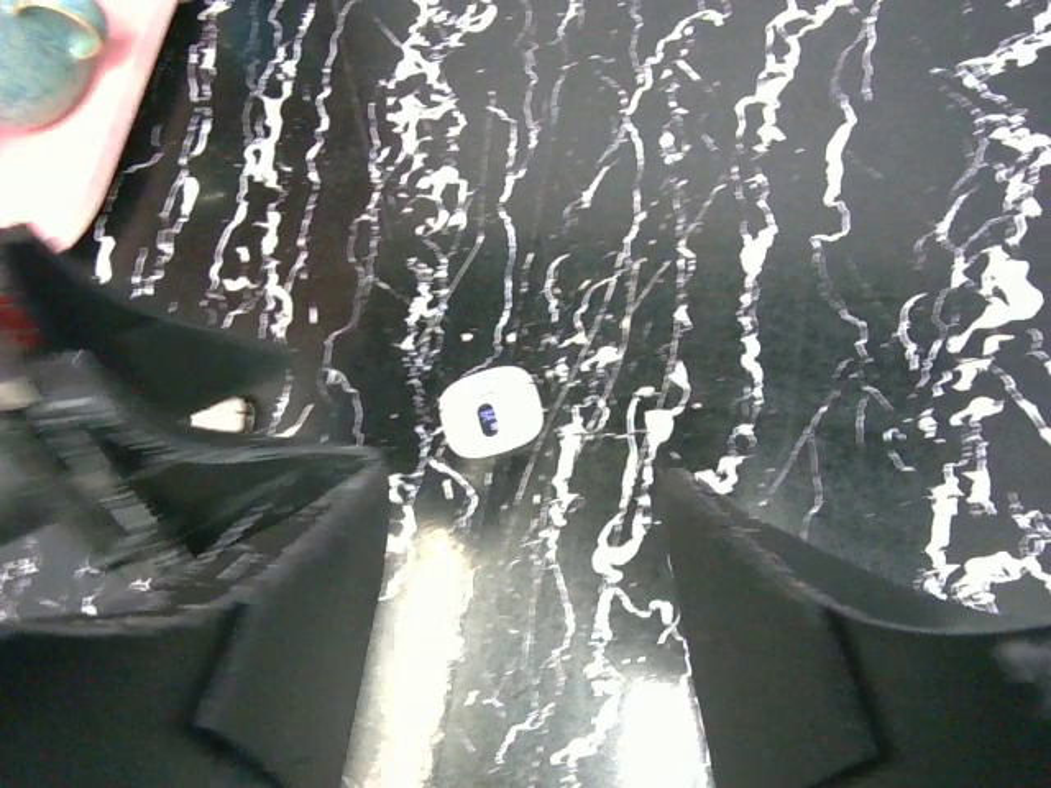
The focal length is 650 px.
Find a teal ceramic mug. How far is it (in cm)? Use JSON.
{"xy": [53, 40], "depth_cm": 38.6}
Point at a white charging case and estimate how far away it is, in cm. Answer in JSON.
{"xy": [490, 411], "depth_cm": 34.8}
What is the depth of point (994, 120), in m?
0.336
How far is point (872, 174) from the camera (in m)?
0.345
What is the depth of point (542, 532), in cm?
35.5
